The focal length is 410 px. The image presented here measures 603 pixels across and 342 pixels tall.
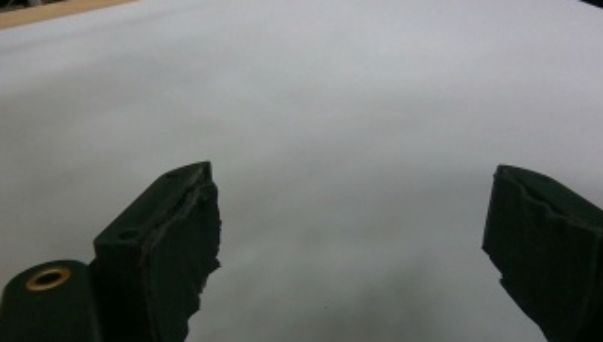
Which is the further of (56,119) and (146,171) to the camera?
(56,119)

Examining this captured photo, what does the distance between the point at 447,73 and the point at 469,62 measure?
33 mm

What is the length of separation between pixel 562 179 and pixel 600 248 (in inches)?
8.66

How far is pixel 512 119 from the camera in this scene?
296 millimetres

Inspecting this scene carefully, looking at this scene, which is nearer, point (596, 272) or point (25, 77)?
point (596, 272)

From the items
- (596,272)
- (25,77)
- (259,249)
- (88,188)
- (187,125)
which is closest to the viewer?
(596,272)

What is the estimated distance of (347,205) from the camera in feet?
0.759

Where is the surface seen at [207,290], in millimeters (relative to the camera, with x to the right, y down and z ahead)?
(-44, 57, 191)

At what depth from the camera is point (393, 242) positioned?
0.213 meters

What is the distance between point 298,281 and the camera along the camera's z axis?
0.642 ft

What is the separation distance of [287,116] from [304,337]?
0.162 metres

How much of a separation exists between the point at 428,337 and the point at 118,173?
0.641 ft

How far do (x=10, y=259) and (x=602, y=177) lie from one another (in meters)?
0.344

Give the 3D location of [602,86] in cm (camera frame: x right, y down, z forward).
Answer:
(25.6, -7.2, 33.4)

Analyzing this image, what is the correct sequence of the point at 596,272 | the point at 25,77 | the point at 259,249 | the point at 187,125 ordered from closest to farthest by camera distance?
the point at 596,272, the point at 259,249, the point at 187,125, the point at 25,77

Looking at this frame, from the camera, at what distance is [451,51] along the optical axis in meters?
0.372

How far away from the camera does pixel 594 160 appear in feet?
0.869

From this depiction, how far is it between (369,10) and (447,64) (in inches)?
4.93

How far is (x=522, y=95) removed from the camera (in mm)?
320

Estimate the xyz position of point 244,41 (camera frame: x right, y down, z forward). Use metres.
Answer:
(-0.052, -0.118, 0.373)

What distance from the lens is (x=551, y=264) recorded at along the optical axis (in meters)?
0.075

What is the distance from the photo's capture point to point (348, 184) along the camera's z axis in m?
0.244

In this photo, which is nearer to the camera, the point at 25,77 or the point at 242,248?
the point at 242,248
